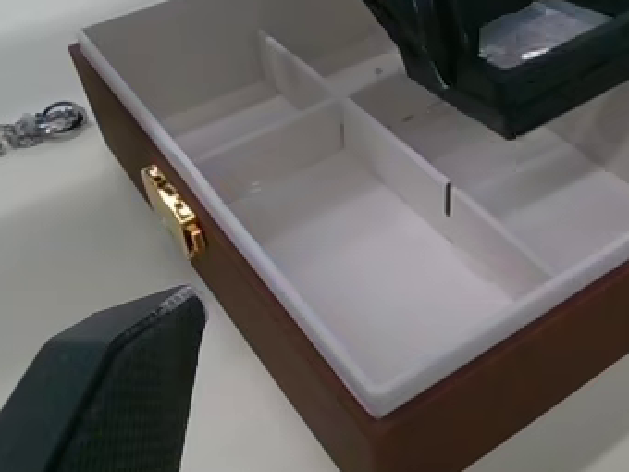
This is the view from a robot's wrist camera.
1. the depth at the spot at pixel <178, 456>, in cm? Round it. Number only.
9
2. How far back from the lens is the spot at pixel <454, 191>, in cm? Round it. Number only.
25
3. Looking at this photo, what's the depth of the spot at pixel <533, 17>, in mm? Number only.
262
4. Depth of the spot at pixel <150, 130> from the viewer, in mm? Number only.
257
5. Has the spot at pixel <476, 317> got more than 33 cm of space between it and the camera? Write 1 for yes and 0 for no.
0
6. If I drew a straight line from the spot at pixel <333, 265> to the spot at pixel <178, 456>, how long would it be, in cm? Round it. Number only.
17
